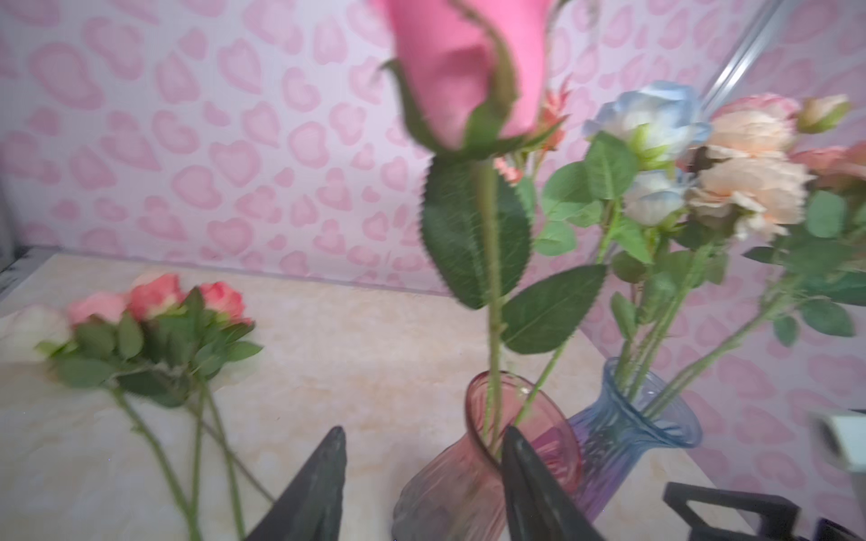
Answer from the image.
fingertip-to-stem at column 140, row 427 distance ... 39.8 cm.
